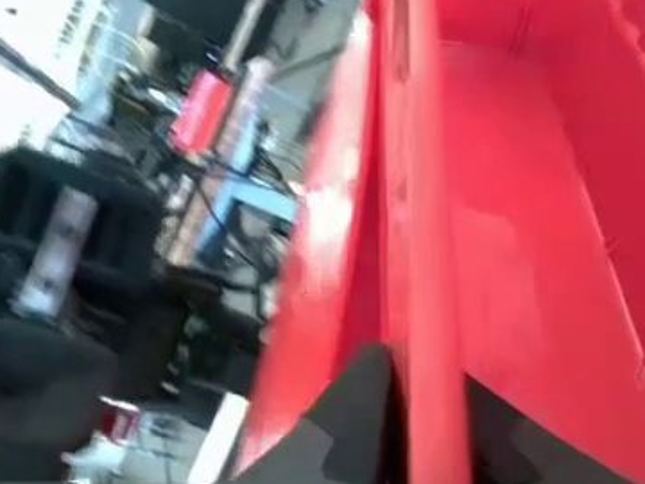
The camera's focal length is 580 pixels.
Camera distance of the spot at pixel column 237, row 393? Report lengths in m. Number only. 0.39
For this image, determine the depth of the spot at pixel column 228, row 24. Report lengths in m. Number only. 4.63
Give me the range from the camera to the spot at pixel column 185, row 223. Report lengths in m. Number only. 1.90
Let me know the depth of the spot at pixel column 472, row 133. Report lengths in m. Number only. 0.26
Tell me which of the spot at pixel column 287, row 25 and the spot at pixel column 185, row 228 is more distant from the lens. spot at pixel column 287, row 25
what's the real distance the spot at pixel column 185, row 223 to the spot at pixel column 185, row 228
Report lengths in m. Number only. 0.02
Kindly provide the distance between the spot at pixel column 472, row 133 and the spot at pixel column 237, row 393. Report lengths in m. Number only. 0.24
